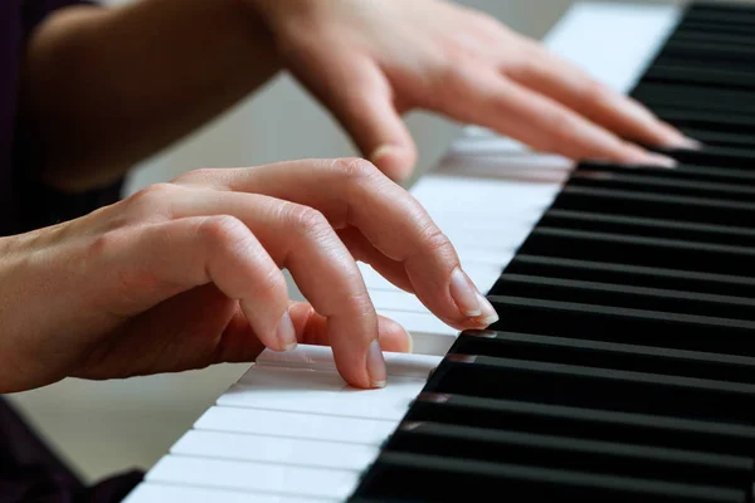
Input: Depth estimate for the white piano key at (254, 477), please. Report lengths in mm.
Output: 434 mm
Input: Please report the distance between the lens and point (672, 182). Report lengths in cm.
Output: 66.3 cm
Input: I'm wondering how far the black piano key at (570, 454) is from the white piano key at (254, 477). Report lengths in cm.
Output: 7.7 cm
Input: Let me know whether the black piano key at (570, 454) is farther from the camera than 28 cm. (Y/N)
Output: Y
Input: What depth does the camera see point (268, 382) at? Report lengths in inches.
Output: 19.3 in
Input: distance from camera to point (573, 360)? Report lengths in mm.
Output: 495 mm
